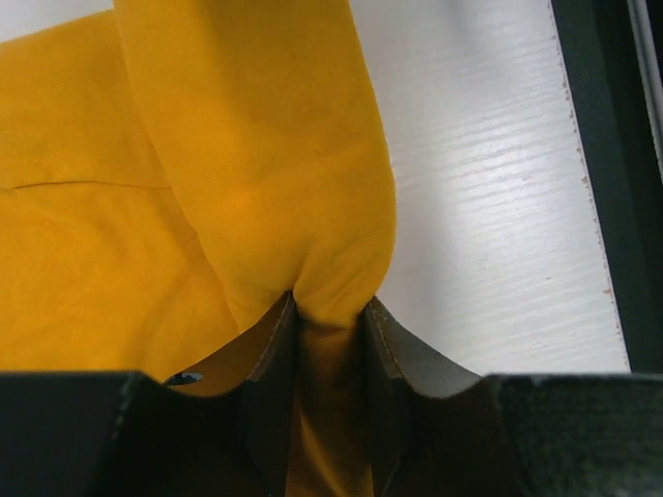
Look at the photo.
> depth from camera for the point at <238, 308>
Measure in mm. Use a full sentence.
The camera depth at the point at <238, 308> is 149 mm.
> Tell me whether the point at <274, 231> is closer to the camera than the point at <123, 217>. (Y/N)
Y
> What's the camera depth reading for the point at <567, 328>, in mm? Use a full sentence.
The range from the camera to the point at <567, 328> is 159 mm.
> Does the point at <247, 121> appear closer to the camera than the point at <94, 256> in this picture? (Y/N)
Y
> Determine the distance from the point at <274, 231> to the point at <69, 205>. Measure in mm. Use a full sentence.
From the point at <274, 231> to the point at <69, 205> it is 85 mm.
